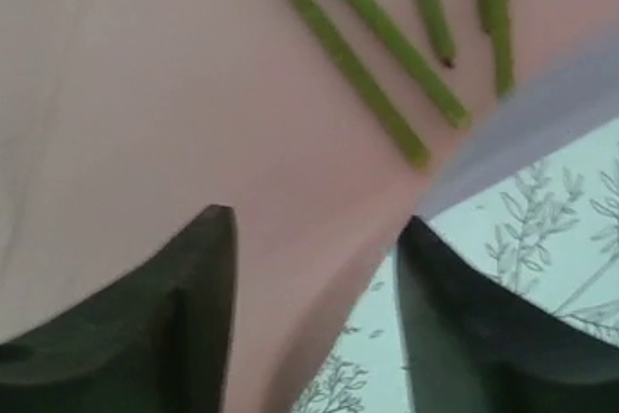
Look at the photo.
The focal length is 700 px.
Please say whether the green stem located at (375, 90) lies to the right of the robot's hand.
A. Yes B. No
=> A.
Give me the range from the camera to the green stem located at (375, 90).
A. 7.3 inches B. 17.5 inches C. 11.4 inches D. 27.1 inches
=> A.
